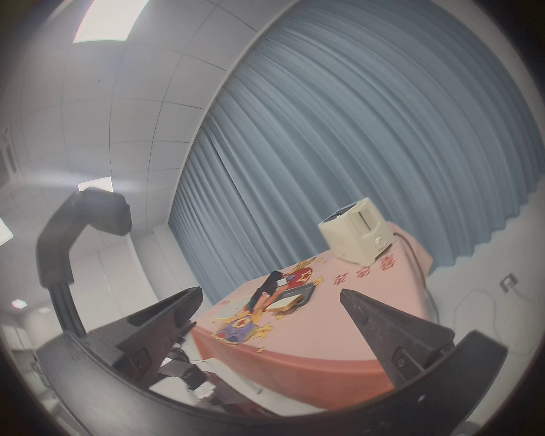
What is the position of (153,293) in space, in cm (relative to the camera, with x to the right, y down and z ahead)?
(-275.6, 176.7, 258.1)

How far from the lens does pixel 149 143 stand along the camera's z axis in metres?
1.539

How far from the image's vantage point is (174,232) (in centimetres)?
358.5

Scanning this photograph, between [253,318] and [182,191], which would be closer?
[253,318]

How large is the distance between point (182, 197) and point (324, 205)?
2718mm

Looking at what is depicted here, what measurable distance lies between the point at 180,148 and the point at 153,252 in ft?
9.951

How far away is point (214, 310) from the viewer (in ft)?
2.704

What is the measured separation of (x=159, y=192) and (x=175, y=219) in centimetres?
91.2

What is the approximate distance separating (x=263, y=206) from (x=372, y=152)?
1.044 m

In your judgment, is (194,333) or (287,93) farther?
(287,93)

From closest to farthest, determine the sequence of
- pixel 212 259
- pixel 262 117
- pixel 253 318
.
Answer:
pixel 253 318
pixel 262 117
pixel 212 259

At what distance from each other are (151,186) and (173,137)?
1.117 metres

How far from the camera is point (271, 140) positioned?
4.080 feet

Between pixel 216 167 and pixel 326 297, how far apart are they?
6.192ft

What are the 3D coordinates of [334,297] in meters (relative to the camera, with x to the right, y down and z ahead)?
(0.154, 0.200, 0.325)

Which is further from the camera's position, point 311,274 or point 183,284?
point 183,284

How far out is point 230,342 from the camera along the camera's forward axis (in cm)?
36.8

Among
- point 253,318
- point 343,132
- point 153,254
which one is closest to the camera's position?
point 253,318

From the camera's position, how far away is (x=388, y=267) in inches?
11.10

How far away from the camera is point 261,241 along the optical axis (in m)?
1.597

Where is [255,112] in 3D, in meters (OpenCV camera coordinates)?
(-0.167, -1.024, 1.263)

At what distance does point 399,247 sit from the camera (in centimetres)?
31.6

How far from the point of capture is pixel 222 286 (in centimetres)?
254.8
